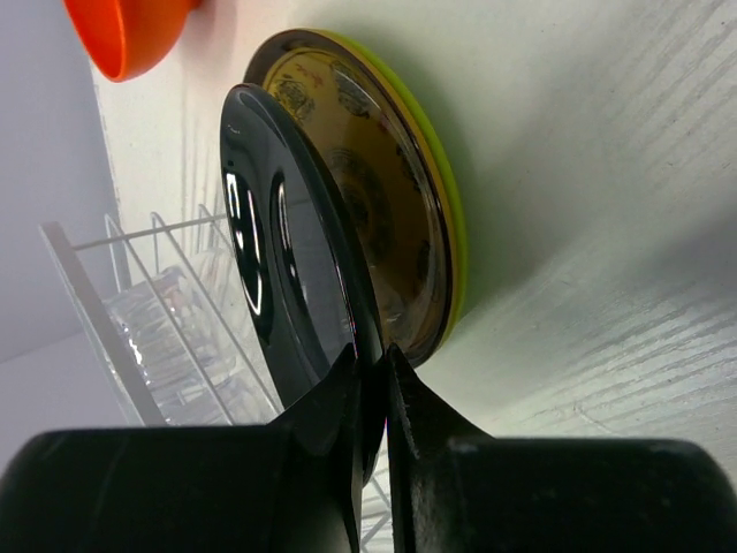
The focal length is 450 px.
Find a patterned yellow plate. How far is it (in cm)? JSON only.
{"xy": [377, 143], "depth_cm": 17.1}
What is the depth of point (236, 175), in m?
0.201
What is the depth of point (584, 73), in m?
0.118
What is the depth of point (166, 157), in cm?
41.3
